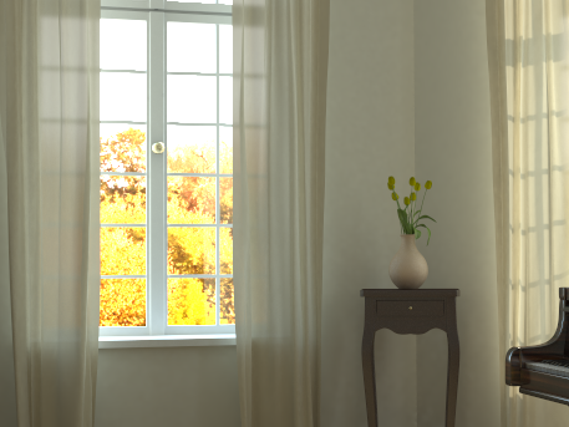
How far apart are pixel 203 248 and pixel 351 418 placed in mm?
1279

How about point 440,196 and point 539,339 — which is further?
point 440,196

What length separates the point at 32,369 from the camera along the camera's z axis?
5.64 m

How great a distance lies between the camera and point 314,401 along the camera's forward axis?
5.97 m

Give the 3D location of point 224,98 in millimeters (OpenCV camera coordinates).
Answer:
(-344, -660, 6395)

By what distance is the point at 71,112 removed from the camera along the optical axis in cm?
569

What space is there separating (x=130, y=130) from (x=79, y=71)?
2.18 ft

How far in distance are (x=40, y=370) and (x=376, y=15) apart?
2694 millimetres

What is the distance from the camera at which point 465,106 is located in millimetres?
6155

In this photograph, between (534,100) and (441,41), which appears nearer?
(534,100)

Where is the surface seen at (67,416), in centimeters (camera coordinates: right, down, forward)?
(-109, 102, 555)

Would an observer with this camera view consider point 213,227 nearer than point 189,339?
No

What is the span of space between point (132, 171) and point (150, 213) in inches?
10.2

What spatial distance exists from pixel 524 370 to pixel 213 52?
9.31 feet

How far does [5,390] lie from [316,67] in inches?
93.7

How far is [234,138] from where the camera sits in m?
5.89

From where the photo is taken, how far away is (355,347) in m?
6.18

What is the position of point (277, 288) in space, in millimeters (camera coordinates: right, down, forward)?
(-39, 401, 5920)

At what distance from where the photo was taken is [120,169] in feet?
20.5

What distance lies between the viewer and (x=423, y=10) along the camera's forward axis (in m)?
6.31

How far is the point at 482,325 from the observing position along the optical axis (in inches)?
238
